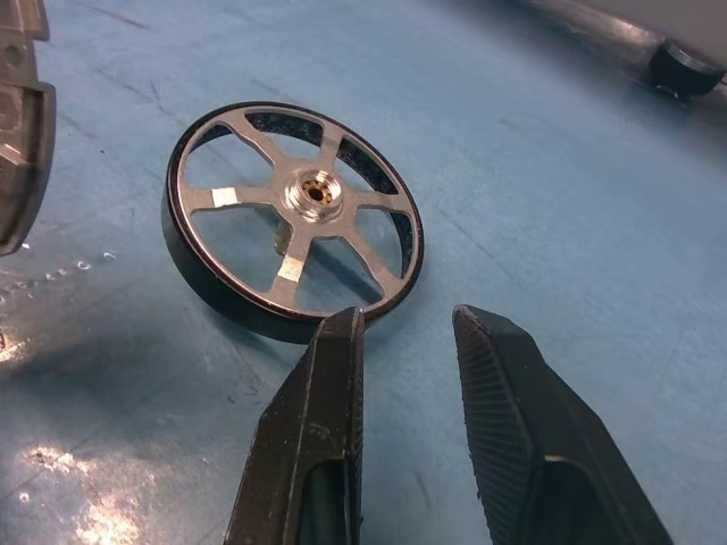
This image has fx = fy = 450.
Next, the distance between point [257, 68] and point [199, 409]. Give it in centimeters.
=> 19.3
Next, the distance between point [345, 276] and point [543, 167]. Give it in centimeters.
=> 14.5
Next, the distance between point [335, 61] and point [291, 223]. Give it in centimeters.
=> 16.6
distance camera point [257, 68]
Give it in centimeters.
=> 24.6
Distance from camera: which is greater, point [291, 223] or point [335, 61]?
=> point [335, 61]
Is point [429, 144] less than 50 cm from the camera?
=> yes
